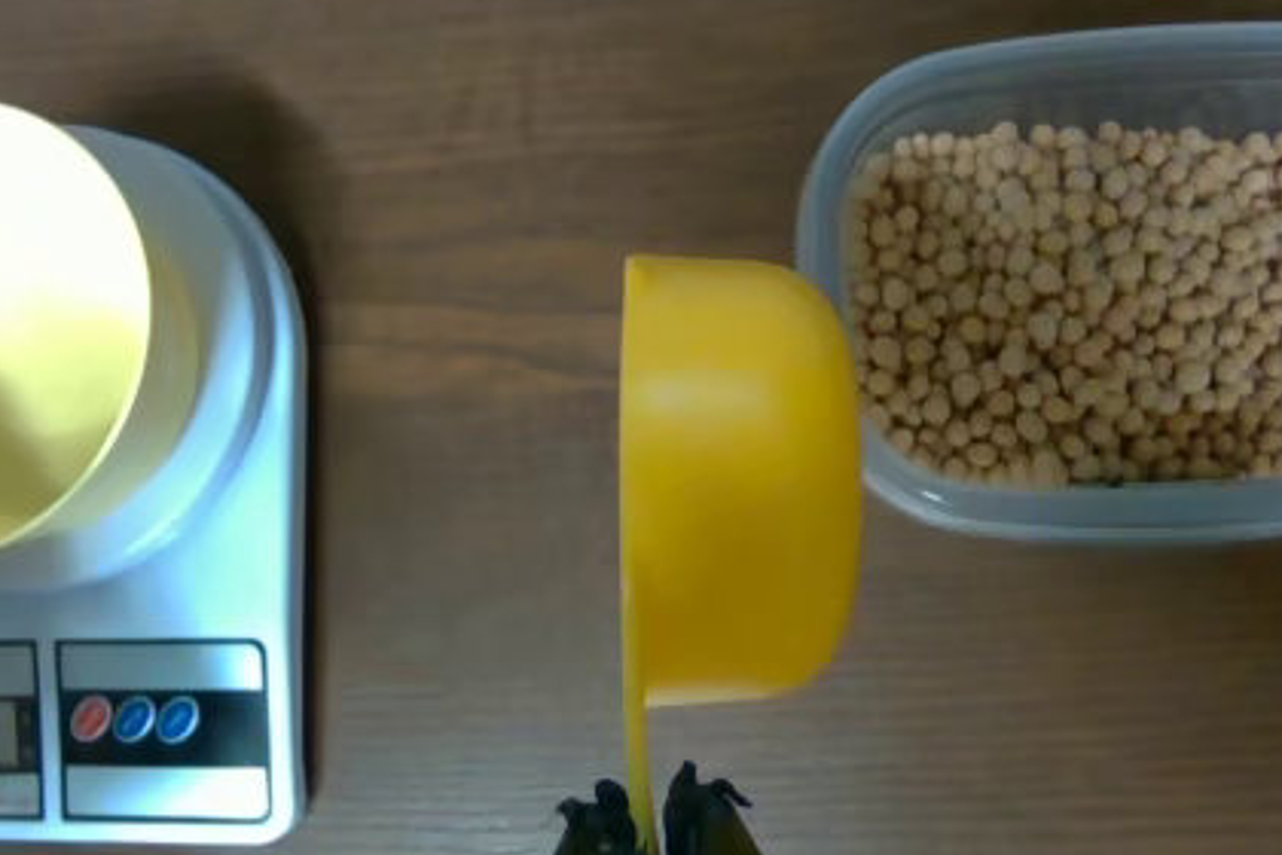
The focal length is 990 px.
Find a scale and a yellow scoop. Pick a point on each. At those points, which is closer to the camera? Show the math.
Scale: pixel (62, 676), depth: about 30.0 cm
Yellow scoop: pixel (740, 404), depth: about 10.3 cm
Depths: 10.3 < 30.0
Answer: yellow scoop
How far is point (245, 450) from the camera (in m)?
0.30
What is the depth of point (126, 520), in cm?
28.6
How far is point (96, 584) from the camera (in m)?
0.30
